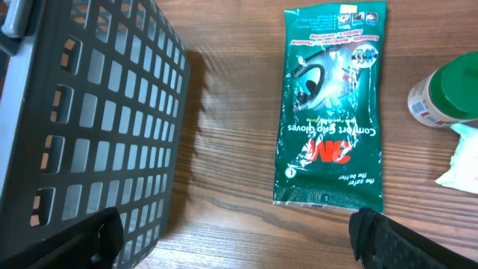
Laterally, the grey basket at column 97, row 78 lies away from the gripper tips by twelve centimetres left.
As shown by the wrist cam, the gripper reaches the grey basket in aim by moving up.
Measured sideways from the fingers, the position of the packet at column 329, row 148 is twelve centimetres right.
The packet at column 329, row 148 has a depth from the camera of thirty-three centimetres.
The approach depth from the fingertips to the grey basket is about thirteen centimetres.
